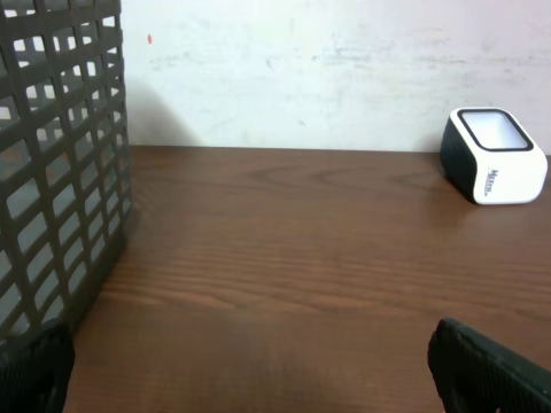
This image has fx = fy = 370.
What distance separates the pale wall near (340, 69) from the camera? 22.0 in
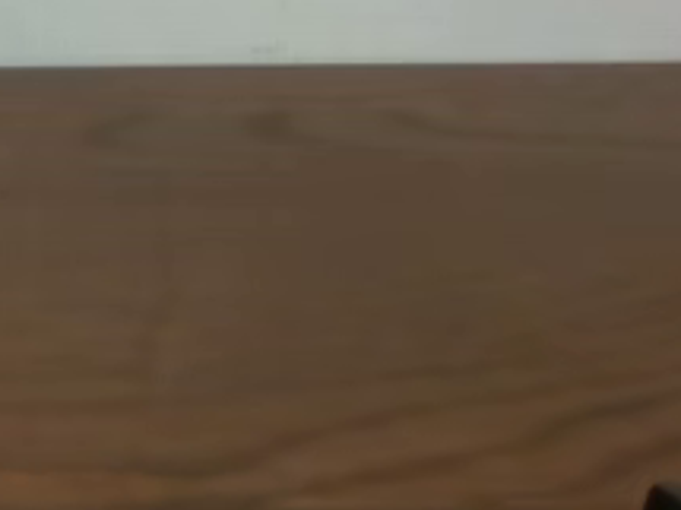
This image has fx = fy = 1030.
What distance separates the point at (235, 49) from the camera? 24.3 in
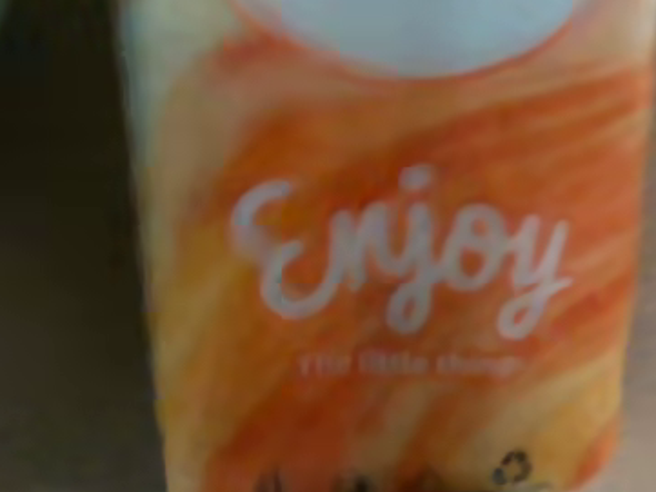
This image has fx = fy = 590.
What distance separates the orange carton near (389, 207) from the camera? 2.2 in
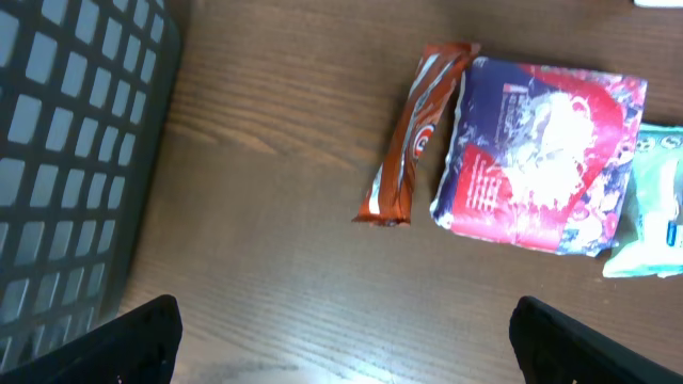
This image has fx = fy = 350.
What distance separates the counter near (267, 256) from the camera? 12.6 in
